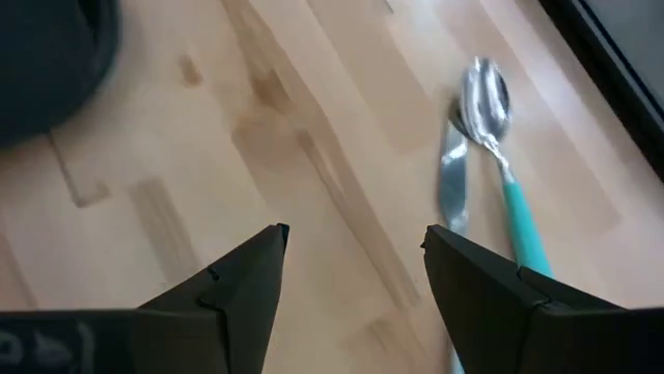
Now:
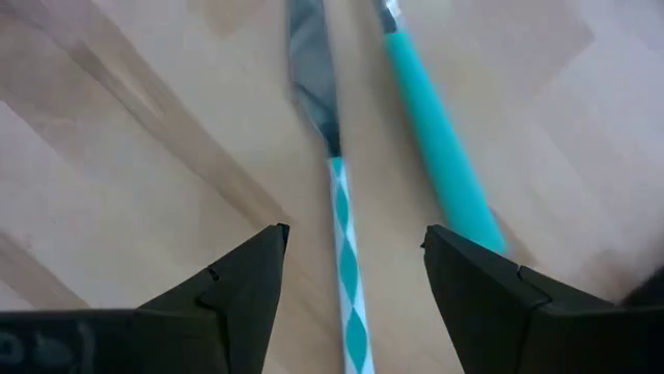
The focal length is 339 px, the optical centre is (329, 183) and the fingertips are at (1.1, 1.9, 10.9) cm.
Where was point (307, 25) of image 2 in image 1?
[454, 150]
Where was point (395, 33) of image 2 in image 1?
[508, 176]
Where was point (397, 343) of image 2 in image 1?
out of view
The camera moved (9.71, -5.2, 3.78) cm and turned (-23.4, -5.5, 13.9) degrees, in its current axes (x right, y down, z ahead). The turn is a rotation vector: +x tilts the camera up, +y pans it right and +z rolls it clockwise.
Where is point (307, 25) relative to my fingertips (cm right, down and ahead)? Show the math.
Match in image 1: (454, 150)
Lens distortion: small
With the camera's turn undone = (454, 150) rotated by (23.4, 5.5, -13.9) degrees = (483, -51)
Parallax in x = 483 - 307 = 176 px
Pixels from centre = 483 - 329 = 154 px
Depth = (focal length · move right - pixels from centre · move ahead) / parallax = (339 · 9.71 - 154 · 3.78) / 176 = (3291.69 - 582.12) / 176 = 2709.57 / 176 = 15.4 cm
Right of the camera = (x - centre x) · depth / focal length = (307 - 329) · 15.4 / 339 = -1.0 cm
Down from the camera = (y - centre y) · depth / focal length = (25 - 183) · 15.4 / 339 = -7.2 cm
From the fingertips = (right, down, depth) - fingertips = (-1.0, -7.2, 15.4) - (1.1, 1.9, 10.9) = (-2.1, -9.1, 4.5) cm
Would closing now pinch that exact spot? no
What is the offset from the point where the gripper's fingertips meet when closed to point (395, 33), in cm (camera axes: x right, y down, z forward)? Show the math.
Match in image 1: (508, 176)
Lens distortion: small
With the camera's turn undone = (508, 176) rotated by (23.4, 5.5, -13.9) degrees = (553, -35)
Parallax in x = 553 - 395 = 158 px
Pixels from centre = 553 - 329 = 224 px
Depth = (focal length · move right - pixels from centre · move ahead) / parallax = (339 · 9.71 - 224 · 3.78) / 158 = (3291.69 - 846.72) / 158 = 2444.97 / 158 = 15.5 cm
Right of the camera = (x - centre x) · depth / focal length = (395 - 329) · 15.5 / 339 = 3.0 cm
Down from the camera = (y - centre y) · depth / focal length = (33 - 183) · 15.5 / 339 = -6.9 cm
From the fingertips = (right, down, depth) - fingertips = (3.0, -6.9, 15.5) - (1.1, 1.9, 10.9) = (1.9, -8.8, 4.6) cm
Would closing now pinch that exact spot? no
